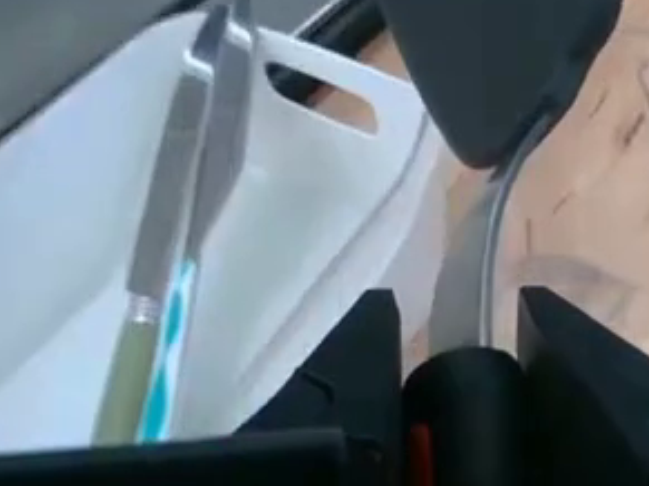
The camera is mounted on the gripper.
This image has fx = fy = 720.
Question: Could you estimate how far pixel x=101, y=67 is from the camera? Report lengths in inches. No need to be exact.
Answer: 11 inches

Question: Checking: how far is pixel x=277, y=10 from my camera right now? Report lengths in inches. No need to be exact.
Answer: 75 inches

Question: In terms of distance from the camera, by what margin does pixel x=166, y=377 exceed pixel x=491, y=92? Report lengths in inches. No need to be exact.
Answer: 5 inches

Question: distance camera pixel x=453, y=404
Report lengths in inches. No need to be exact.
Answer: 3 inches

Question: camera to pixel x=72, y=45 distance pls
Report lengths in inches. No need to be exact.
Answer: 81 inches

